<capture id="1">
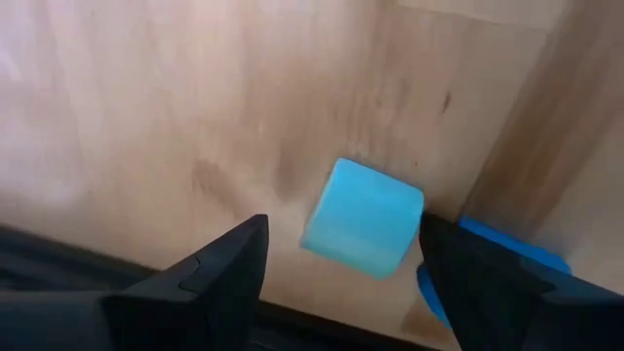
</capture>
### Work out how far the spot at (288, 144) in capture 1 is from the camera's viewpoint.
Close to 4.0 inches.

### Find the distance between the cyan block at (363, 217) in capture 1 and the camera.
About 3.6 inches.

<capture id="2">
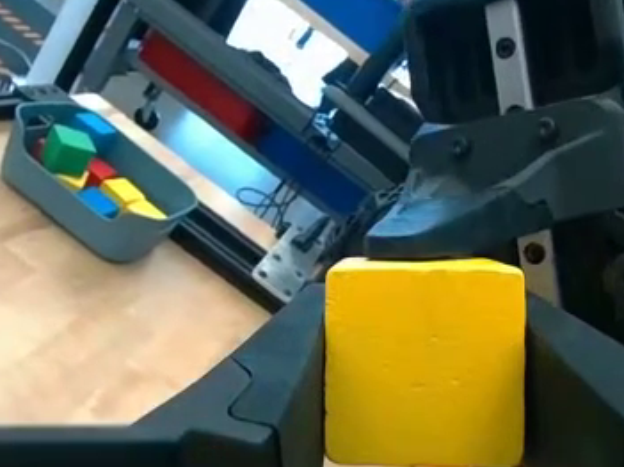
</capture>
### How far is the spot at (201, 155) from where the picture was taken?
Roughly 107.1 inches.

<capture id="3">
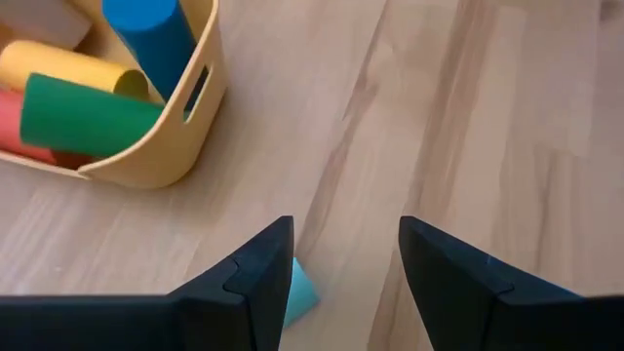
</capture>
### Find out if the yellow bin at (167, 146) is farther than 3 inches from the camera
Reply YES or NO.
YES.

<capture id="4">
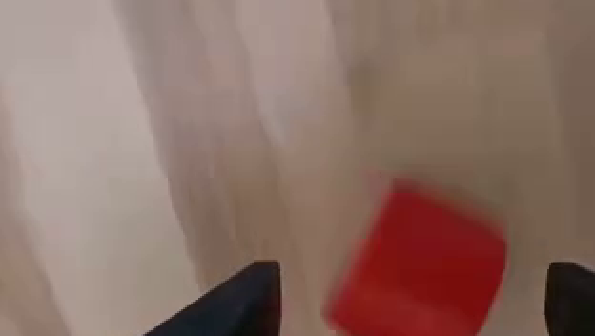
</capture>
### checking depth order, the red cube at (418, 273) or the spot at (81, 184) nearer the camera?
It looks like the red cube at (418, 273) is nearer.

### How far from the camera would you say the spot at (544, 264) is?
I'd estimate 5.7 inches.

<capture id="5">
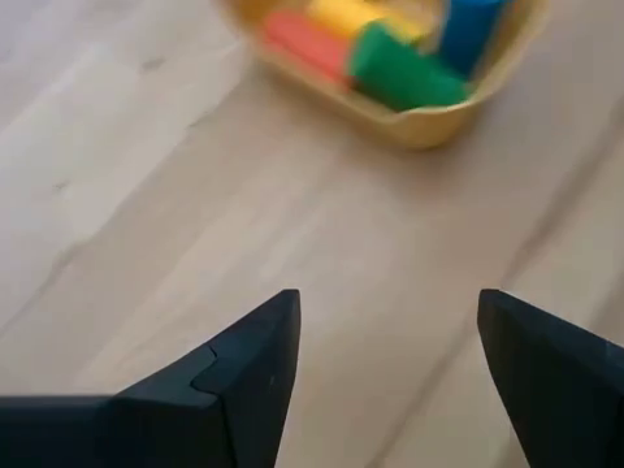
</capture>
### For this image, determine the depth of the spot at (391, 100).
It's 8.0 inches away.

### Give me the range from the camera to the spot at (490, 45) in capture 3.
Depth: 8.0 inches.

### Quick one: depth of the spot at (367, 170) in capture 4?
Around 5.8 inches.

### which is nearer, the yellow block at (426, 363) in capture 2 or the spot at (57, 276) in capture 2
The nearer one is the yellow block at (426, 363) in capture 2.

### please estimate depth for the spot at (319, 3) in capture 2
About 80.9 inches from the camera.

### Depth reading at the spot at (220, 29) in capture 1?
I'd estimate 3.5 inches.

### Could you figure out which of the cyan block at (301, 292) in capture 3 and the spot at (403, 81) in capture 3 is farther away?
The spot at (403, 81) in capture 3 is farther.

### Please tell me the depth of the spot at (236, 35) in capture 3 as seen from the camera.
Looks like 7.9 inches.

